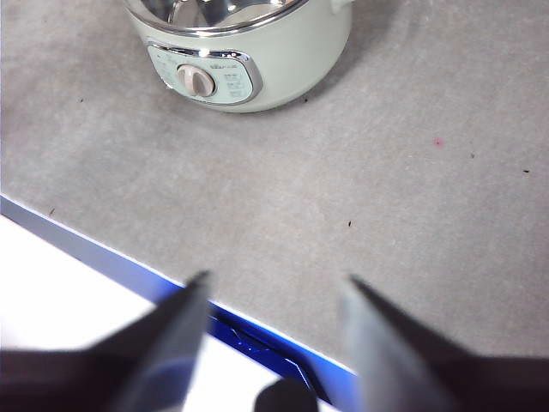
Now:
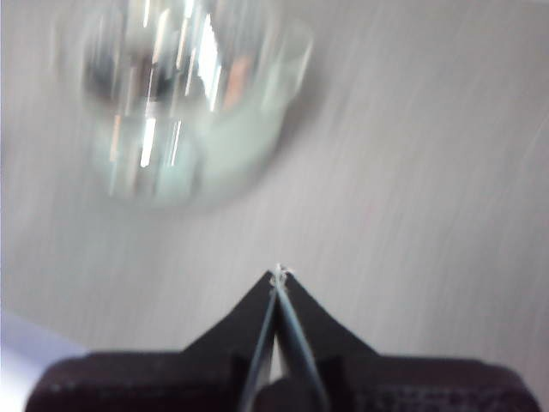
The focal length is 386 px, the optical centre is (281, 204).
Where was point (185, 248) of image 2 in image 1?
[246, 164]
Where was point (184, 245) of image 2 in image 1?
[246, 161]
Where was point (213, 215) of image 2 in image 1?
[274, 130]
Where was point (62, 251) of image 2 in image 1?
[128, 165]
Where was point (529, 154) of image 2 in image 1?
out of view
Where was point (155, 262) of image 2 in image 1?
[217, 177]
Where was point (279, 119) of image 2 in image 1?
[348, 18]
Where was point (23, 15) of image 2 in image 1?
out of view
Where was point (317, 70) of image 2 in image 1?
out of view
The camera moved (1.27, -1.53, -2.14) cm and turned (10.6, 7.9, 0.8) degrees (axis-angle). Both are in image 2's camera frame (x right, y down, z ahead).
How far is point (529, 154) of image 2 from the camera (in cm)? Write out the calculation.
In image 1: out of view, so can't triangulate
Estimated depth ≈ 49.7 cm
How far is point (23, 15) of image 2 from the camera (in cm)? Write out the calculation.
In image 1: out of view, so can't triangulate
Estimated depth ≈ 71.0 cm
